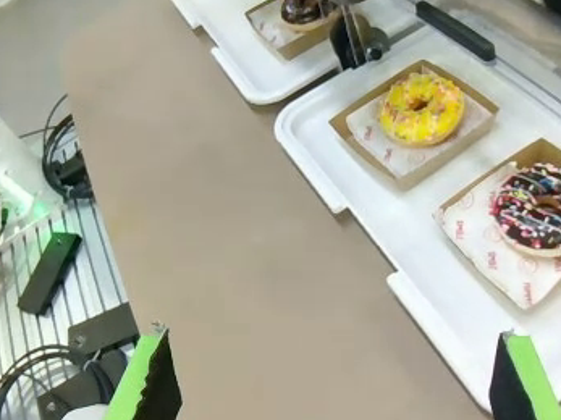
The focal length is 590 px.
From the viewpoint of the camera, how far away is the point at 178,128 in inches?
31.22

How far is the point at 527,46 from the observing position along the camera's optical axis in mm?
400

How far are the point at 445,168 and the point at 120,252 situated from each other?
0.39 m

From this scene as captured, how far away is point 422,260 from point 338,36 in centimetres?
30.8

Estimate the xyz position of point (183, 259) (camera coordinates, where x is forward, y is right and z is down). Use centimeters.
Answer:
(65.1, -10.9, 5.6)

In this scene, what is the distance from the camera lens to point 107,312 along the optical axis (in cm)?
81.9

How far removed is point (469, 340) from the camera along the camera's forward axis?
473mm

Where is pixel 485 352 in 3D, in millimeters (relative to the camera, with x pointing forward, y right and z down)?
(461, 171, 121)

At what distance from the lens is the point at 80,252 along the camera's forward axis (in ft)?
3.07

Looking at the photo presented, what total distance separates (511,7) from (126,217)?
51.1 cm

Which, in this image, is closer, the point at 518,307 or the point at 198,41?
the point at 518,307

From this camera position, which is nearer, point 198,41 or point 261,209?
point 261,209

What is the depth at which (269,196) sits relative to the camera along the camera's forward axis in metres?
0.66

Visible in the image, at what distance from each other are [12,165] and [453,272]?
80.5 centimetres

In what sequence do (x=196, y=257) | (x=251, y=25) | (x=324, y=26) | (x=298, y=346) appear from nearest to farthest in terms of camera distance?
1. (x=298, y=346)
2. (x=196, y=257)
3. (x=324, y=26)
4. (x=251, y=25)

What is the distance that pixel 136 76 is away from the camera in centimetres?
91.8

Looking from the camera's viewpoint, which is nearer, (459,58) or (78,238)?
(459,58)

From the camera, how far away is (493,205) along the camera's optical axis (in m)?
0.51

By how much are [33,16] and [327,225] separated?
3.53 meters

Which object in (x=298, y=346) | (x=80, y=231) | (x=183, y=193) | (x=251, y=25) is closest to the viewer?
(x=298, y=346)

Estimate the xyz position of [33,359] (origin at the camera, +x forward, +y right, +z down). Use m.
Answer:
(0.804, -0.369, 0.225)

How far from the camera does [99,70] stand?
0.98m

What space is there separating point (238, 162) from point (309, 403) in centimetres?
32.2
